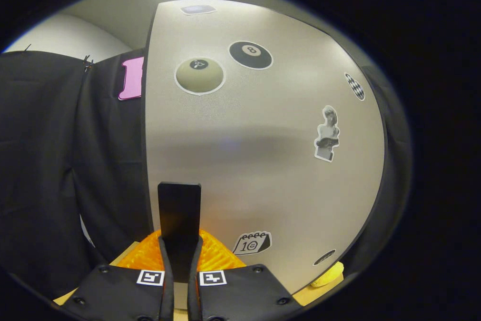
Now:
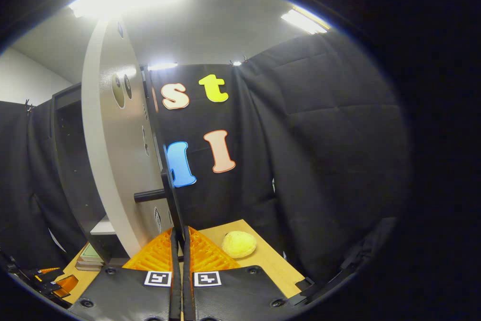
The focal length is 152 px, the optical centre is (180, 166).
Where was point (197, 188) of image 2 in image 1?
hidden
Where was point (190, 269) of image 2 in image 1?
on the gripper
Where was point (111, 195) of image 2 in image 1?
moved
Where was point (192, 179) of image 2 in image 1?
hidden
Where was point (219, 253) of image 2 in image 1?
on the gripper
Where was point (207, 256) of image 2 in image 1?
on the gripper
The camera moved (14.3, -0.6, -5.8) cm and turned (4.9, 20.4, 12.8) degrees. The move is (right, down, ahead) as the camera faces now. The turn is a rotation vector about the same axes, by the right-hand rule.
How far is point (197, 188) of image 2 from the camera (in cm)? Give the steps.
Match in image 1: hidden, so can't triangulate
Estimated depth ≈ 43.7 cm
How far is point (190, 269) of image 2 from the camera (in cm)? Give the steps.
Match in image 1: it moves with the camera, so can't triangulate
Estimated depth ≈ 7.1 cm
